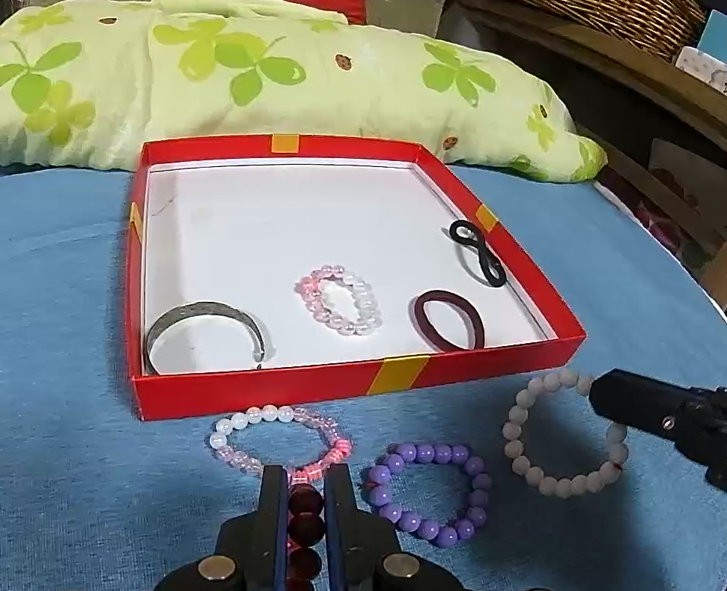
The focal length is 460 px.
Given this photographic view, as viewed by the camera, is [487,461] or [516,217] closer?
[487,461]

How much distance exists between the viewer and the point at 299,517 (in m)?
0.11

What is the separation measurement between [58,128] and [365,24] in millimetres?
745

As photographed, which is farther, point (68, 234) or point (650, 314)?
point (650, 314)

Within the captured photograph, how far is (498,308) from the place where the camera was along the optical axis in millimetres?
313

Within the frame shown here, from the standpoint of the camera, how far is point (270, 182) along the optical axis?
1.228ft

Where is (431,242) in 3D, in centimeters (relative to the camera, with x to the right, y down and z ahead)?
(5.3, -4.2, 35.5)

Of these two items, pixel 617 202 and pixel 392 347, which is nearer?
pixel 392 347

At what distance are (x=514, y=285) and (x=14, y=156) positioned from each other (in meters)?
0.45

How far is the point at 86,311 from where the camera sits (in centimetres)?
23.2

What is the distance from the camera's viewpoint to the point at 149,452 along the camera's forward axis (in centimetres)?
17.9

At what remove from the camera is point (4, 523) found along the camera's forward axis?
0.429ft

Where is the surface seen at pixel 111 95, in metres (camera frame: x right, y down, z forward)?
(-0.214, -0.188, 0.338)

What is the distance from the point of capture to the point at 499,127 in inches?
19.42

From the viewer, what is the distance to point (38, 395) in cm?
18.3

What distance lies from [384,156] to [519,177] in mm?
212

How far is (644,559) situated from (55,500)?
302 mm

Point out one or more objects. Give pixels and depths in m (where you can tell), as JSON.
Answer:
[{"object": "green-patterned pillow", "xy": [252, 78], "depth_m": 0.394}, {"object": "purple bead bracelet", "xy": [429, 495]}, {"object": "silver bangle", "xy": [207, 329]}, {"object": "red tray", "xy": [270, 389], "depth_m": 0.201}, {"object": "pink-white bead bracelet", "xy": [281, 439]}, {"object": "pink bead bracelet", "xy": [341, 300]}]
